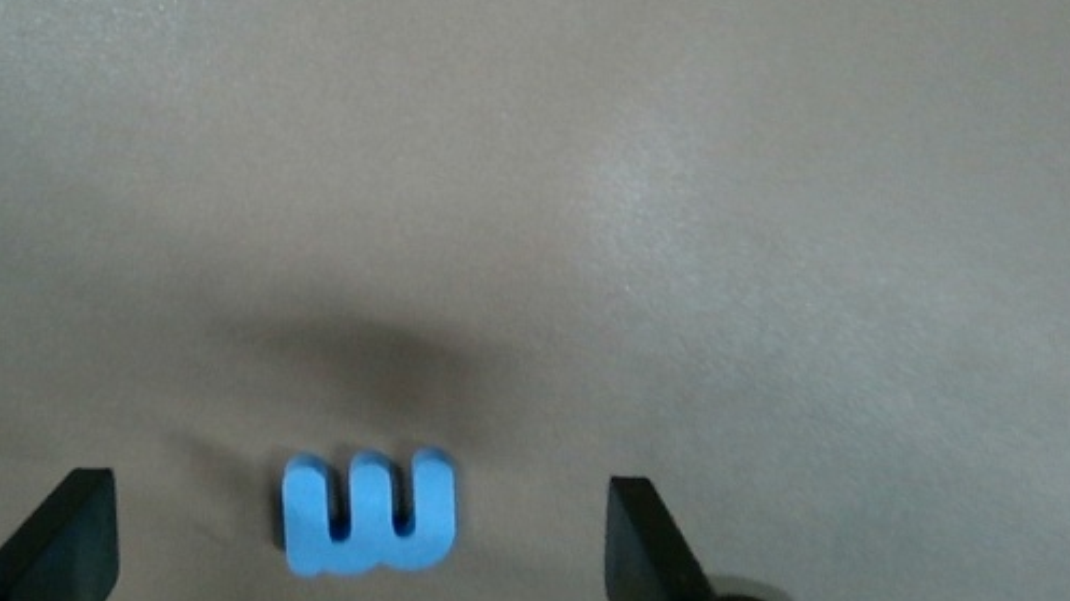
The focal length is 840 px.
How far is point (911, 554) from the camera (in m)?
0.197
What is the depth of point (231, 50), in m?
0.177
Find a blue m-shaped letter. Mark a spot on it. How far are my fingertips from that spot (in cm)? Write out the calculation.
Where the fingertips would meet: pixel (363, 516), depth ≈ 16.4 cm
Blue m-shaped letter: pixel (416, 541), depth ≈ 17.8 cm
Forward = object depth - fingertip depth = 17.8 - 16.4 = 1.4 cm
Right of the fingertips ≈ 1.0 cm
Down from the fingertips ≈ 1.1 cm
Distance = √(forward² + right² + down²) = √(1.4² + 1.0² + 1.1²) = 2.0 cm
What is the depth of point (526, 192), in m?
0.184
